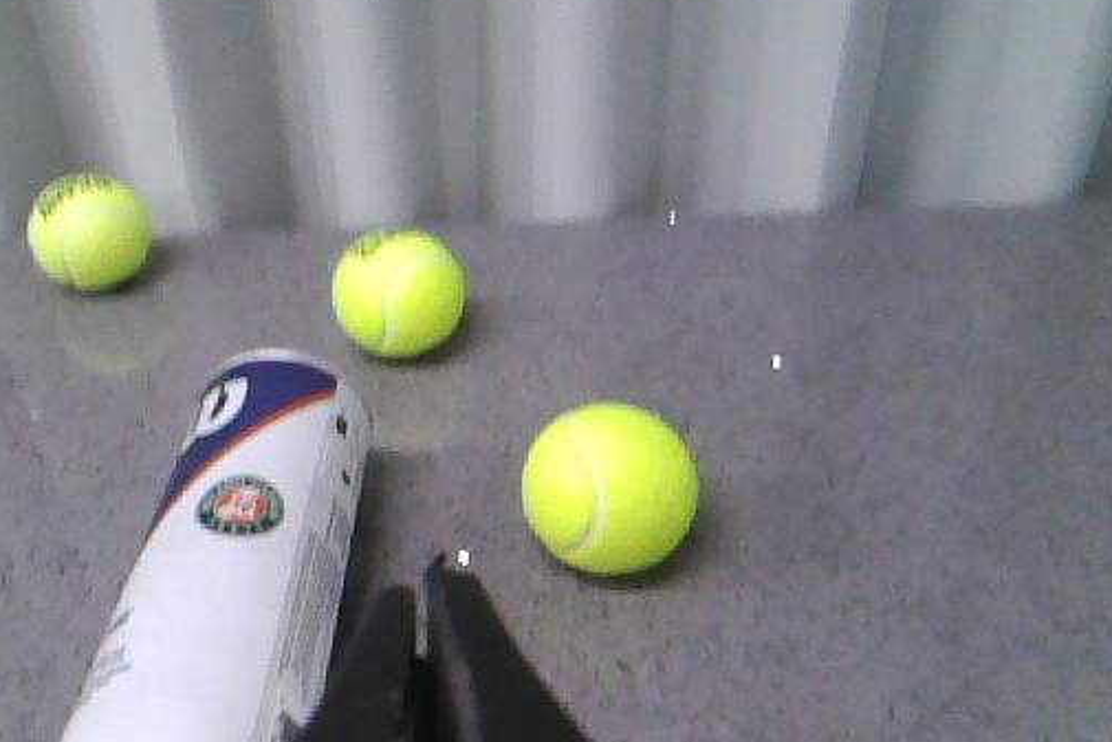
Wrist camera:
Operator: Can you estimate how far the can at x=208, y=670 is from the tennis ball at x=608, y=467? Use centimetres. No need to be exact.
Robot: 16
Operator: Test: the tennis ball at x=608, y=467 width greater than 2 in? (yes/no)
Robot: yes
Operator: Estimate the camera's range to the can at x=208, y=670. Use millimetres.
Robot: 315
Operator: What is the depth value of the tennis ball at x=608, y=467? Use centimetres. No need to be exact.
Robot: 39
